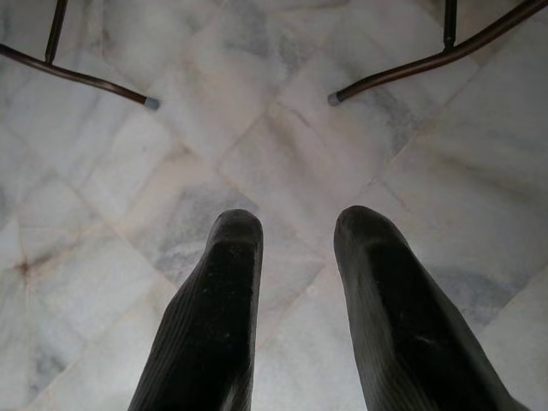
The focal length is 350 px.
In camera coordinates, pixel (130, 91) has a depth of 79 centimetres.
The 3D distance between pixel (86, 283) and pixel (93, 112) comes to 42 centimetres.
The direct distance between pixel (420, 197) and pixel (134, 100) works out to 66 centimetres.
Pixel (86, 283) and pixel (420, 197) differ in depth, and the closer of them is pixel (420, 197).
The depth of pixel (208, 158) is 79 centimetres.
